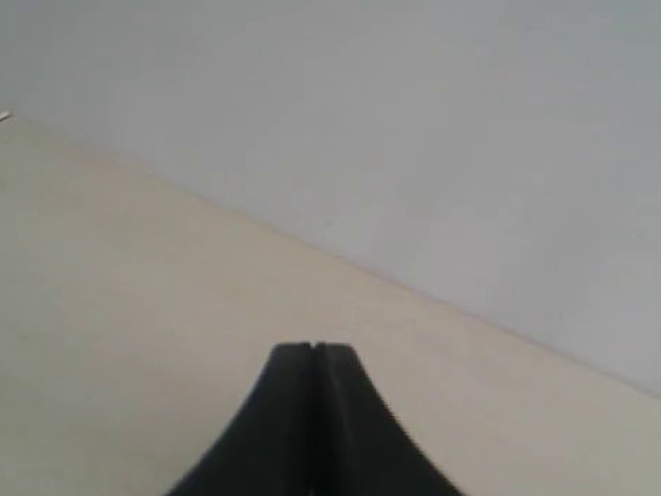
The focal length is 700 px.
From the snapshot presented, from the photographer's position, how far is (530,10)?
0.61m

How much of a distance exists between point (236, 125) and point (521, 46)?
0.914 feet

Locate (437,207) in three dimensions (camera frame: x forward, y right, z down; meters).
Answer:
(0.702, 0.106, -0.040)

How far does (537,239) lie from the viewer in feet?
2.30

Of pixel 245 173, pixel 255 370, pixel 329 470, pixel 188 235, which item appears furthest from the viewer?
pixel 245 173

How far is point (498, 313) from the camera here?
741 millimetres

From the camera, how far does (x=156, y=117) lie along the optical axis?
70.5 centimetres

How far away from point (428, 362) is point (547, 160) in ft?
0.72

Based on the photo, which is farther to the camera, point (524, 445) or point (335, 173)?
point (335, 173)

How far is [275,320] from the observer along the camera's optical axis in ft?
1.96

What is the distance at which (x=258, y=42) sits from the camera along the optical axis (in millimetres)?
657

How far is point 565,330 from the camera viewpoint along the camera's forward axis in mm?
738

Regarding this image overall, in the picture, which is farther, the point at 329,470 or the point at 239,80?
the point at 239,80

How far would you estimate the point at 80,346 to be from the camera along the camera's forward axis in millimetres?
485

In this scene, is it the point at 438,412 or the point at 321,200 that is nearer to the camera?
the point at 438,412

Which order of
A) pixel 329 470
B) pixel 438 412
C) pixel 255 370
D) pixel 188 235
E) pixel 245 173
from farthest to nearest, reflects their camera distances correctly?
pixel 245 173 > pixel 188 235 > pixel 438 412 > pixel 255 370 > pixel 329 470

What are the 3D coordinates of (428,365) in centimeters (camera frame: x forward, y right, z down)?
(62.8, 8.6, 10.2)

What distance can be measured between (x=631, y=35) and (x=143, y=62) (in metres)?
0.45

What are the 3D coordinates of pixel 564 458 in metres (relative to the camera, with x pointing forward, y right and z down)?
(0.588, 0.188, 0.169)

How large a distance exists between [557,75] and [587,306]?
23.8cm

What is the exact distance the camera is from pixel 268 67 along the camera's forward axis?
667 mm

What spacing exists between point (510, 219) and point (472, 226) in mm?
36

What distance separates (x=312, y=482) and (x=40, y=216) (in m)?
0.55
